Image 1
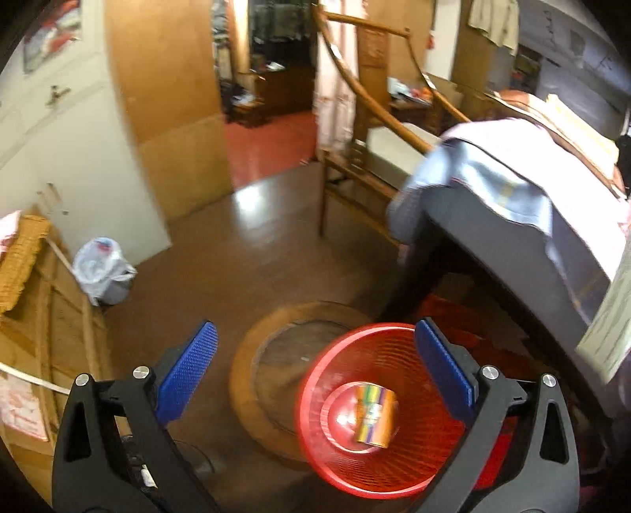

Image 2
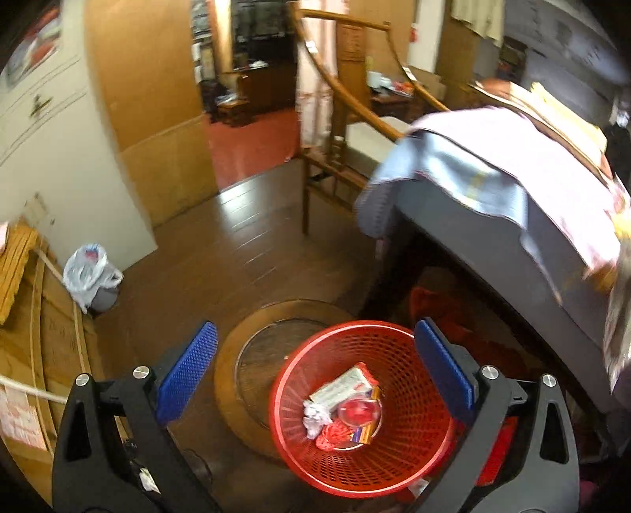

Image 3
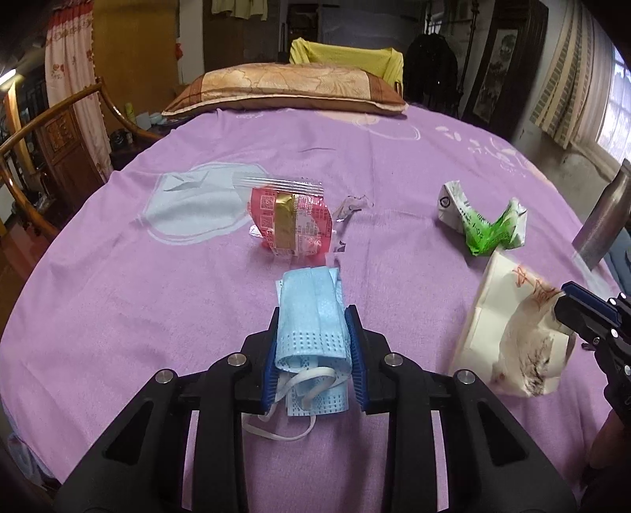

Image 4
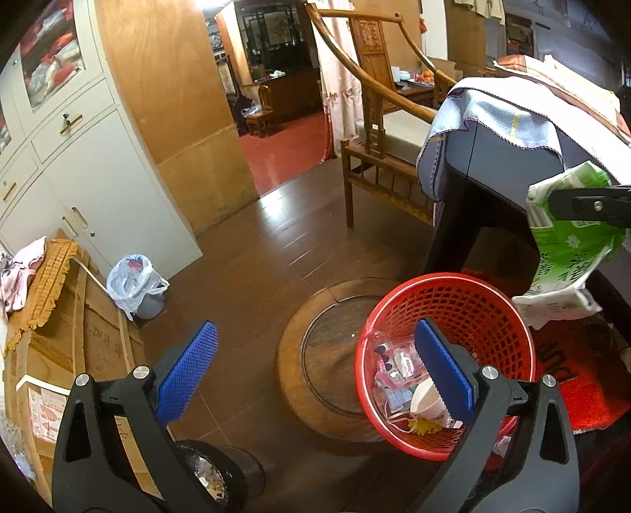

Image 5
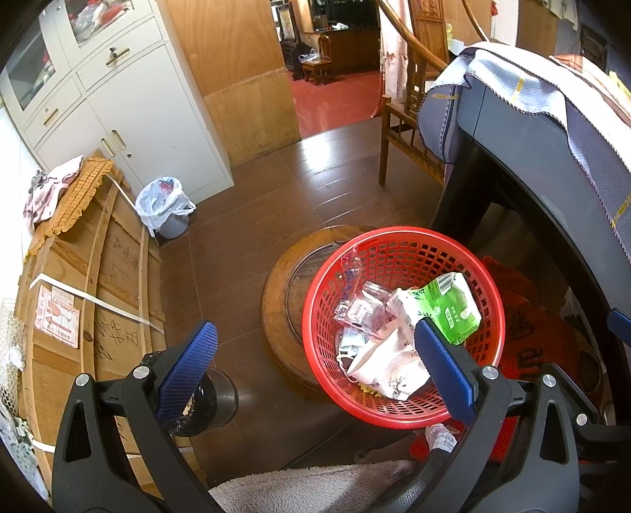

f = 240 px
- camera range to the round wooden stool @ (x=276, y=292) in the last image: 0.440 m
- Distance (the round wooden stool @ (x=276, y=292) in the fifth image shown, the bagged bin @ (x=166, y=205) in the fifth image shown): 0.789 m
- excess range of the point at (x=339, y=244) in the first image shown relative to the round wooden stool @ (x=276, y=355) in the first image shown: 0.728 m
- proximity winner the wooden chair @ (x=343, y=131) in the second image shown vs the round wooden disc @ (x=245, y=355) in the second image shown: the round wooden disc
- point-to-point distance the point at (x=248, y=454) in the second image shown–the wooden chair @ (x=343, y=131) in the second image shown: 1.049 m
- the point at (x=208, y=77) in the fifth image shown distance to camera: 0.981 m
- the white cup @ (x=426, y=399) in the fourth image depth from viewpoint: 0.215 m
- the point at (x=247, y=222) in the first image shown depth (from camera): 1.231 m
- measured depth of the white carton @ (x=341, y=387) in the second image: 0.333 m
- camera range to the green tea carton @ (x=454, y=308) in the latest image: 0.234 m
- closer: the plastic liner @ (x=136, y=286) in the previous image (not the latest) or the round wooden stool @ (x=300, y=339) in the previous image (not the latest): the round wooden stool
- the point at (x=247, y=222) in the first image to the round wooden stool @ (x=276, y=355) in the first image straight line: 0.931 m
